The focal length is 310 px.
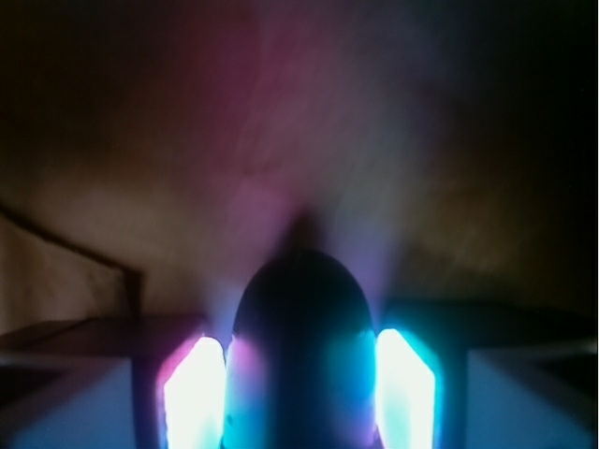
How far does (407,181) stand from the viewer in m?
0.060

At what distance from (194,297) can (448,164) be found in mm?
57

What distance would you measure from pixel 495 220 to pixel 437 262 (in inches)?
0.60

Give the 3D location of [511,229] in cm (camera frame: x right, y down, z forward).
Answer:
(4.8, 0.0, 6.3)

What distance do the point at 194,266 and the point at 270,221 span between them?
1.8 cm

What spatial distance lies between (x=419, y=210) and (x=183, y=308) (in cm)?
5.1

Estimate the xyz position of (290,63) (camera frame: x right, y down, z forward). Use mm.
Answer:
(1, -30, 56)

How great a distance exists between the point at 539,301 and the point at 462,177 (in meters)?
0.035

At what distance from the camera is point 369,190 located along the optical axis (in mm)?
60

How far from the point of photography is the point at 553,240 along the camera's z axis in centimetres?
6.4

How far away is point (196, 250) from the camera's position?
6.0cm

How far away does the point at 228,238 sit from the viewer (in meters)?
0.060

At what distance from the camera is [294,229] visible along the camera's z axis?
61mm

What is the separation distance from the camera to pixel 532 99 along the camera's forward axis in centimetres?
5.9

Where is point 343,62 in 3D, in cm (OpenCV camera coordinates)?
(1.1, -3.1, 5.6)

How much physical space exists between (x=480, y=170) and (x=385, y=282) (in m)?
0.030

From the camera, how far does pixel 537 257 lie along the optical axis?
2.51 inches

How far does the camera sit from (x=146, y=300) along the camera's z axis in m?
0.060
